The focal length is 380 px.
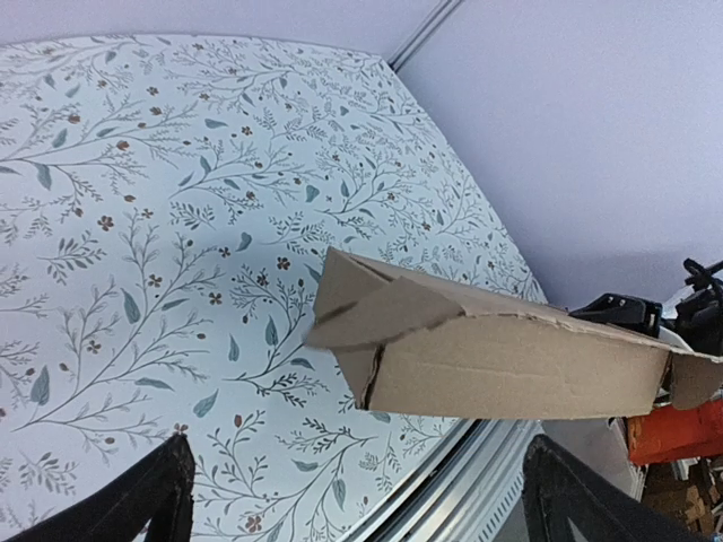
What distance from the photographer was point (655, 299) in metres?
0.632

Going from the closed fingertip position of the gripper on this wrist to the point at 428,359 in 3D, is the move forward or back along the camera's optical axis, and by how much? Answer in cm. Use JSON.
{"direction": "forward", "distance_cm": 9.0}

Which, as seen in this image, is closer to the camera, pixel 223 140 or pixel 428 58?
pixel 223 140

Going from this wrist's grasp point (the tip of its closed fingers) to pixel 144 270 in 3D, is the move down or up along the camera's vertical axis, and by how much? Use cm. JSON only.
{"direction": "up", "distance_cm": 4.8}

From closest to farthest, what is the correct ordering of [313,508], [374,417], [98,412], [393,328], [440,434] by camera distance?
[393,328] < [98,412] < [313,508] < [374,417] < [440,434]

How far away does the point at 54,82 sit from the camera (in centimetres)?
33.7

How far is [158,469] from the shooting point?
0.073m

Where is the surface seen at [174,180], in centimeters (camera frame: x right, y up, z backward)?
(-20.4, 9.5, -38.9)

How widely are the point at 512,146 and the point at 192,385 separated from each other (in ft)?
2.538

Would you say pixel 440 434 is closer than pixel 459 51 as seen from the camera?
Yes

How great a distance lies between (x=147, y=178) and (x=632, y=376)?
48.6 cm

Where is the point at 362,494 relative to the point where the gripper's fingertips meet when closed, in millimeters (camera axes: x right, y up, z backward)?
(4, -181, -253)

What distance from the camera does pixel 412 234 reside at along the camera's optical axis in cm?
58.4

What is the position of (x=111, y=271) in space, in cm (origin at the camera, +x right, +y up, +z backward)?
(-22.8, -0.6, -30.8)

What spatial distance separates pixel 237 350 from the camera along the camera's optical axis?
13.78 inches

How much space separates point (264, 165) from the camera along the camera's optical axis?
476 millimetres

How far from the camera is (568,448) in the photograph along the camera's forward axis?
0.581 meters

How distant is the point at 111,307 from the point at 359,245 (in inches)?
12.40

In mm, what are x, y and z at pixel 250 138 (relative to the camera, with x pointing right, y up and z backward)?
(-144, 170, -484)

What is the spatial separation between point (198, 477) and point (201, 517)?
0.119 ft

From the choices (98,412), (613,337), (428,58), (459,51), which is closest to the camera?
(613,337)

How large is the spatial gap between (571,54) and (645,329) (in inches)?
23.98

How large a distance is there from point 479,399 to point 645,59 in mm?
756

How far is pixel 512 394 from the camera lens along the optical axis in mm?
199

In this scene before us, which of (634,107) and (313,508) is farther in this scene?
(634,107)

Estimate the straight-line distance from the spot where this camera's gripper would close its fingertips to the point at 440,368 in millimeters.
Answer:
101

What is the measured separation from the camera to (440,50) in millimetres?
826
